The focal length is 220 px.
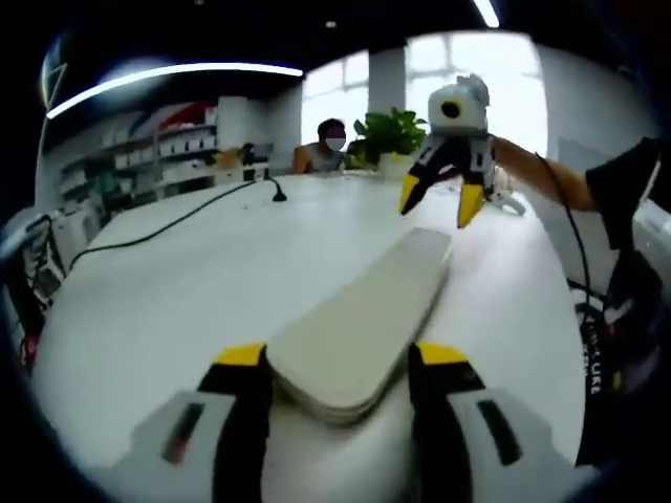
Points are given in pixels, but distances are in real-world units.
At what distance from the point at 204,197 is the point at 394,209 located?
2.047ft

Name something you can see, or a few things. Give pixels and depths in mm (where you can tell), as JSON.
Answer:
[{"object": "potted plant", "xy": [388, 136], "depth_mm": 874}, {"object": "black cable", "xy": [177, 220]}, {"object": "white table", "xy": [189, 283], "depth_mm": 180}]

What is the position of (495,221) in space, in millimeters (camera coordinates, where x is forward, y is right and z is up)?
(440, 378, 67)

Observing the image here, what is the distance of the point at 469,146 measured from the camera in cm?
21.7

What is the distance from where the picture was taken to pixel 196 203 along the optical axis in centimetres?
55.2

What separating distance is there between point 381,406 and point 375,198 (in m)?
0.543

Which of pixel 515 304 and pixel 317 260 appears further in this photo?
pixel 317 260

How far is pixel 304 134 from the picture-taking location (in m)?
3.797

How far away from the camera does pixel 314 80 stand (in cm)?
321.6

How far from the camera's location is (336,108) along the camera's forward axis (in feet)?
10.211

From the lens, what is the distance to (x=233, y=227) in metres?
0.336

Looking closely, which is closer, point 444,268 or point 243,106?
point 444,268

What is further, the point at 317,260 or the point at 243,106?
the point at 243,106

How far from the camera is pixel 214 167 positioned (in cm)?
241.2

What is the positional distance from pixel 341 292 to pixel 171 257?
0.809 feet

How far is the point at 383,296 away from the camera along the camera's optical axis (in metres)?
0.137

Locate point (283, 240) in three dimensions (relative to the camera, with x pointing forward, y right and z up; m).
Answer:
(0.289, -0.078, 0.011)

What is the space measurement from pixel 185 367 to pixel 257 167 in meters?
3.053
